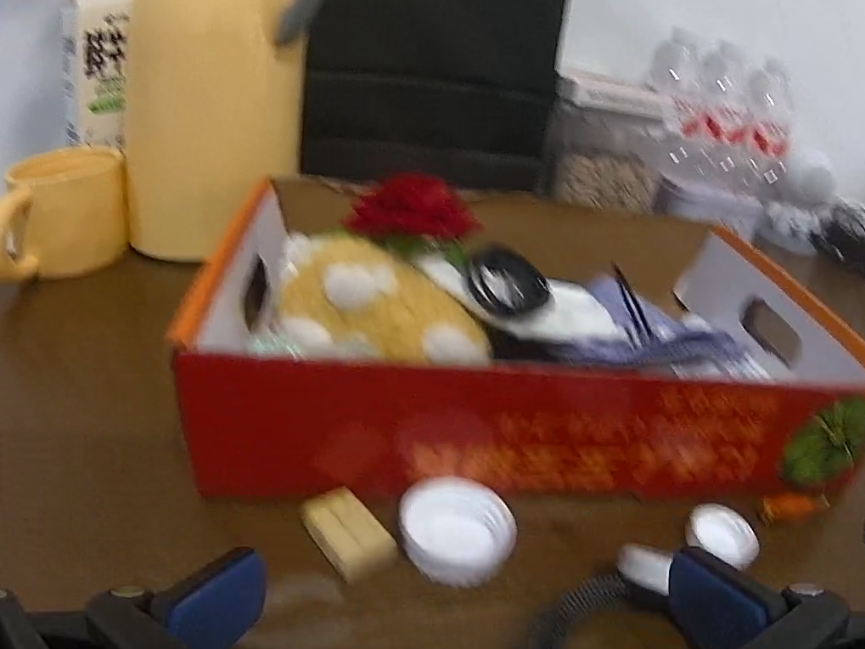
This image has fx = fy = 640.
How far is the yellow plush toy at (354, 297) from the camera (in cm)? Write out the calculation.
Real size ≈ 8.0 cm
Edges: (280, 291), (461, 306)
Apparent size = √((461 - 280)² + (306 - 291)²) = 182 px
Distance from the camera = focal length × real size / apparent size = 640 × 8.0 / 182 = 28.1 cm
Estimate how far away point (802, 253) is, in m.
0.697
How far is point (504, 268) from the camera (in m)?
0.285
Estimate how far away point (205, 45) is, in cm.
34.6
